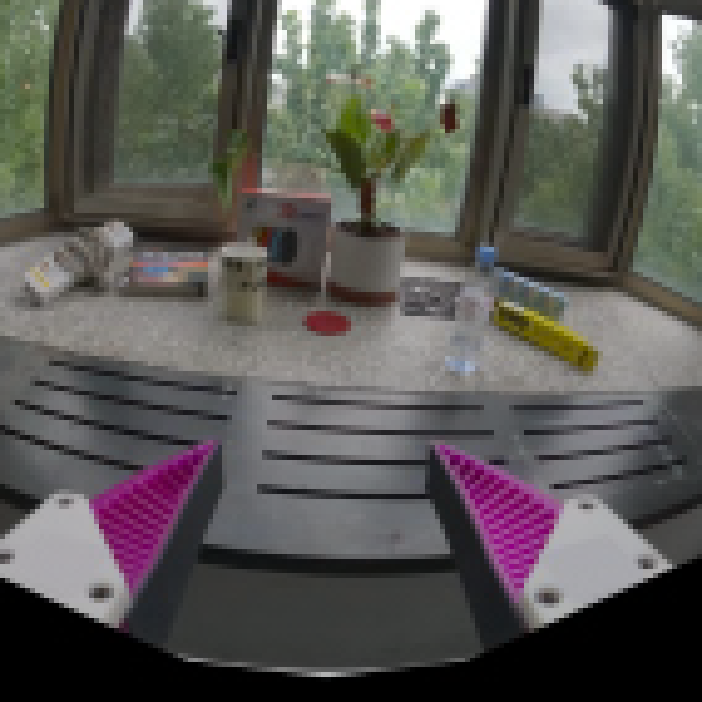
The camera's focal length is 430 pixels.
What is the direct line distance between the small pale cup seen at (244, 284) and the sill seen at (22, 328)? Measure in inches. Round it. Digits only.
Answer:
17
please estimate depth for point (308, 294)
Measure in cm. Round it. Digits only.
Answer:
97
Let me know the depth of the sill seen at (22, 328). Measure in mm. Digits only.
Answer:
627
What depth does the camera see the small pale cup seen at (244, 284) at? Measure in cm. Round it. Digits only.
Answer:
76
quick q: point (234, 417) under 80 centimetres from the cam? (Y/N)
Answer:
Y.
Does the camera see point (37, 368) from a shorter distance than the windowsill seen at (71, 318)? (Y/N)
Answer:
Y.
